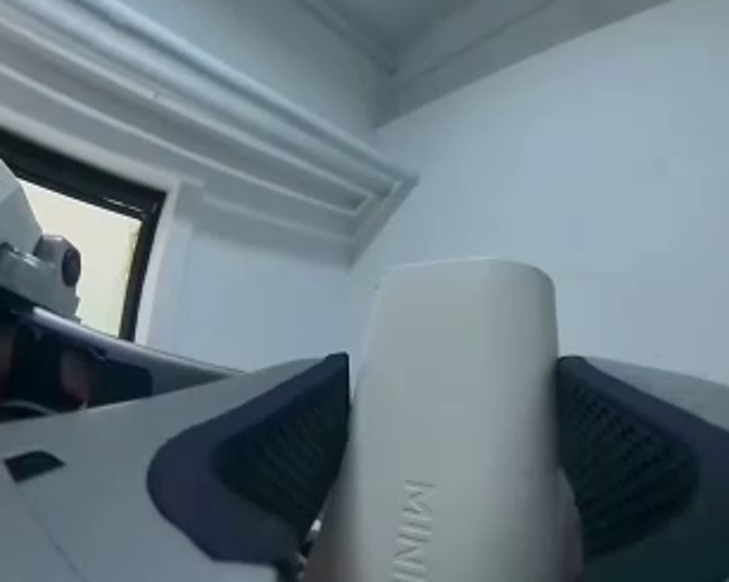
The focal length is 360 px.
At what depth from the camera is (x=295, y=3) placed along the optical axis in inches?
84.07

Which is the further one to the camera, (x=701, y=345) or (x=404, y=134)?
(x=404, y=134)

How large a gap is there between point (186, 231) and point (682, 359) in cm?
216.3

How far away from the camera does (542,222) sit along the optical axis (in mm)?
1447

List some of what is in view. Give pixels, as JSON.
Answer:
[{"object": "container", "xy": [445, 485]}]

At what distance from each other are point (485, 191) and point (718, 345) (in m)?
1.23

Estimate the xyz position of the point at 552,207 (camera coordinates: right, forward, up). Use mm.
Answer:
(819, 1415, 336)

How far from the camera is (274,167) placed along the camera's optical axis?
2025 mm

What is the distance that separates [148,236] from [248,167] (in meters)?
0.65

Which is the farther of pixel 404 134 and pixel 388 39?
pixel 388 39

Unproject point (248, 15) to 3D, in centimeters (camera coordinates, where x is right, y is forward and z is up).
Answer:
(-84.8, 189.2, 169.3)

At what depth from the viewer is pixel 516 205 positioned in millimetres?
1559

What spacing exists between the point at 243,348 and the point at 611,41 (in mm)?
2429

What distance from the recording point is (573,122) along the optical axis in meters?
1.35

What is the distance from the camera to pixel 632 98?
113.3 centimetres

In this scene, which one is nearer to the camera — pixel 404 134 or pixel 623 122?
pixel 623 122

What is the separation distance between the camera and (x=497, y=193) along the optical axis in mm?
1644

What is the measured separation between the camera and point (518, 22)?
1.84 meters
